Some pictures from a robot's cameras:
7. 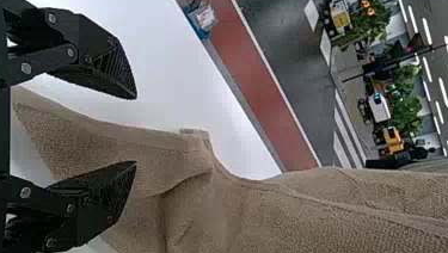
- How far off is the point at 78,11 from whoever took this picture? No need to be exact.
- 0.3 m
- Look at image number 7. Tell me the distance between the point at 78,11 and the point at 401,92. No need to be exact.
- 9.9 m
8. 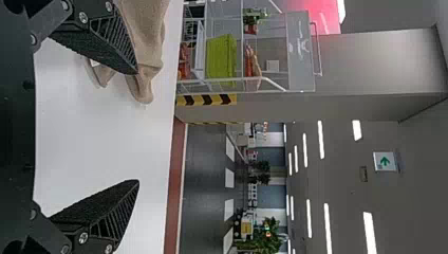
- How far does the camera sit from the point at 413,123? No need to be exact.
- 2.5 m
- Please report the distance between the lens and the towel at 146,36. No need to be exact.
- 0.4 m
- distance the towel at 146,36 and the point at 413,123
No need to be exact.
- 3.0 m
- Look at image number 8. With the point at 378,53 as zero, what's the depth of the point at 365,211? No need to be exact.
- 1.5 m
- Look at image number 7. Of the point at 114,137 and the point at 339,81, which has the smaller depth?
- The point at 114,137
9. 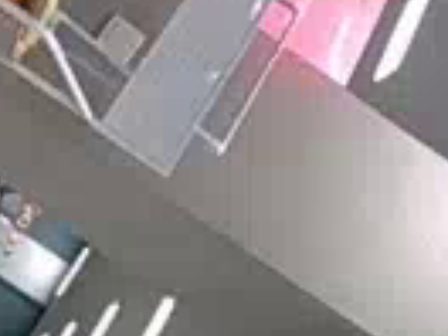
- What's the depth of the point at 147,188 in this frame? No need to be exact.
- 2.1 m
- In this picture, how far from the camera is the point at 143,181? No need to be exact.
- 2.1 m
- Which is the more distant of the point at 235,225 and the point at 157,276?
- The point at 157,276
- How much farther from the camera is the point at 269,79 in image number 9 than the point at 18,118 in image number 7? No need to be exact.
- 2.2 m
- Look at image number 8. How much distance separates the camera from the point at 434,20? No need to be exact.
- 2.2 m
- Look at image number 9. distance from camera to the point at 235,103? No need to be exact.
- 2.2 m
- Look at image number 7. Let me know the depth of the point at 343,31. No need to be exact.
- 7.6 m
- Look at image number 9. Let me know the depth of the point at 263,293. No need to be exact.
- 2.4 m
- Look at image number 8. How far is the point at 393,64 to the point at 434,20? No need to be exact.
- 0.6 m
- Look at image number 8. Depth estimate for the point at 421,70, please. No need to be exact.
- 2.1 m
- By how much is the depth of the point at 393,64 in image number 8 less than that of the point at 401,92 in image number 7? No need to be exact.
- 6.0 m
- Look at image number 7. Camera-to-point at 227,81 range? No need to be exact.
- 2.1 m
